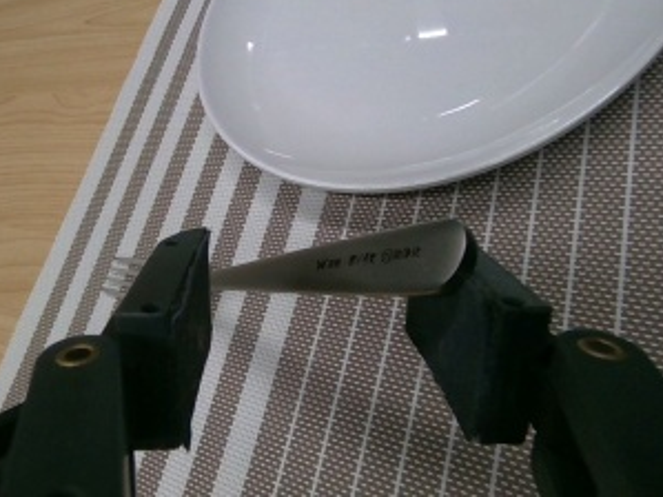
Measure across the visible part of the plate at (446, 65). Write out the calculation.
Actual size ≈ 17.0 cm
Opposite edges: (198, 78), (633, 78)
Apparent size = 633 - 198 = 435 px
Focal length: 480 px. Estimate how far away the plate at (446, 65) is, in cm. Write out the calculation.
Distance = focal length * actual size / apparent size = 480 * 17.0 / 435 = 18.8 cm
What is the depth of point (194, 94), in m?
0.259
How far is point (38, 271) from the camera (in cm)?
25.9
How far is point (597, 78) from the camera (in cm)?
15.2
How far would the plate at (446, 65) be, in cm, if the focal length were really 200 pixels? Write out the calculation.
Distance = focal length * actual size / apparent size = 200 * 17.0 / 435 = 7.8 cm
